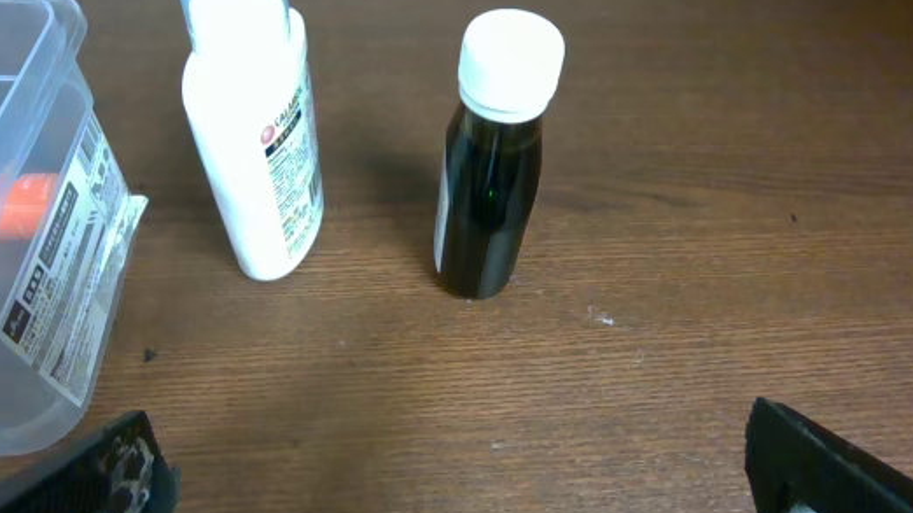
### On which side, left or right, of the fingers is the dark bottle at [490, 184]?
right

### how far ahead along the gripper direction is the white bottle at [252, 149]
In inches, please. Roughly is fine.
approximately 4in

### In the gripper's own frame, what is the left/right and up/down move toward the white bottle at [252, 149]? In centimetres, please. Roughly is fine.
6cm to the left; 2cm up

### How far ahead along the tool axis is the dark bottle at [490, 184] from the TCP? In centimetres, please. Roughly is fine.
approximately 11cm

